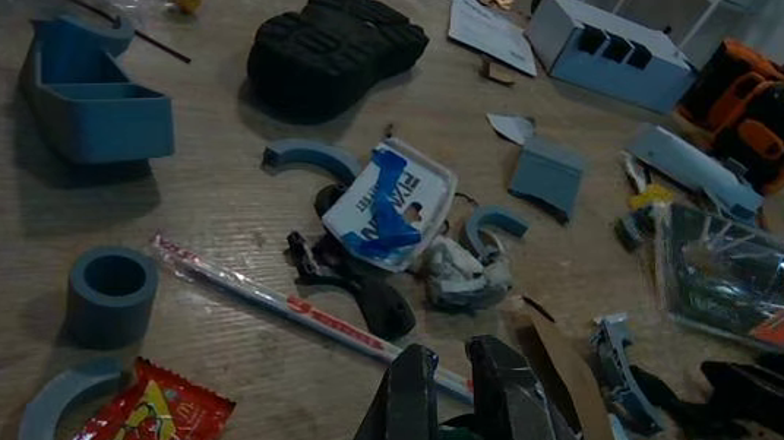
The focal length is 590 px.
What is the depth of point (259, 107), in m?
0.36
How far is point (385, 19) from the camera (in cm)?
46.8
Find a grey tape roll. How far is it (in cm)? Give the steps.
Position in the image: (113, 279)
Edges: (108, 348), (115, 247)
Span in the image = √((115 - 108)² + (348 - 247)²) = 101 px
True span ≈ 3.6 cm
Distance from the camera = focal length × true span / span in the image = 590 × 3.6 / 101 = 21.0 cm
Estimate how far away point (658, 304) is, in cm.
38.4
